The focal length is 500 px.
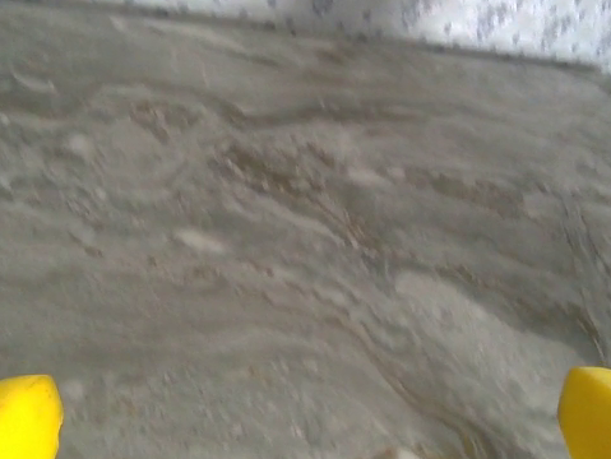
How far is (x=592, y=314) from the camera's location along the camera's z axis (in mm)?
394

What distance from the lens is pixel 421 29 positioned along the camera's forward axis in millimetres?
603

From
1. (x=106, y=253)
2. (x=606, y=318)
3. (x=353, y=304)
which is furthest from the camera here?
(x=606, y=318)

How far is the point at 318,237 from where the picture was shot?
0.355 m

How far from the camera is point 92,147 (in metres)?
0.342

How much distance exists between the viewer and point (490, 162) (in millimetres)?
482

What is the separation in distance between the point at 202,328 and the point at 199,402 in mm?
42

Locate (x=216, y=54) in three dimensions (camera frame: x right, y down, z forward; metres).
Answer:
(-0.083, -0.162, 0.455)

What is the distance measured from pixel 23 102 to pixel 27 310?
0.549 feet

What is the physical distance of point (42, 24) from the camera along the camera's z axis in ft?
1.330

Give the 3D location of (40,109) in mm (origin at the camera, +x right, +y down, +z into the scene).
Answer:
(-189, -86, 349)

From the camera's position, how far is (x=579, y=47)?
2.334ft

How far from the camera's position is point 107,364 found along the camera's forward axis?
25.8 centimetres

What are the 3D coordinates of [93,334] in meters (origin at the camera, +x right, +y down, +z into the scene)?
(-0.112, 0.056, 0.264)

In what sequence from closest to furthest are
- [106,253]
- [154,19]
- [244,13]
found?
[106,253] → [154,19] → [244,13]

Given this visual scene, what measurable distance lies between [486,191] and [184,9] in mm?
345

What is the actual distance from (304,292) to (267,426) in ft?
0.289

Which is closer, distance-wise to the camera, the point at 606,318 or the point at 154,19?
the point at 606,318

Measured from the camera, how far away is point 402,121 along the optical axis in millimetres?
479

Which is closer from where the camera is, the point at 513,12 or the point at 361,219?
the point at 361,219

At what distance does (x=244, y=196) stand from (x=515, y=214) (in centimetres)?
24.5

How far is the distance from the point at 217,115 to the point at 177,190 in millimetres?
91
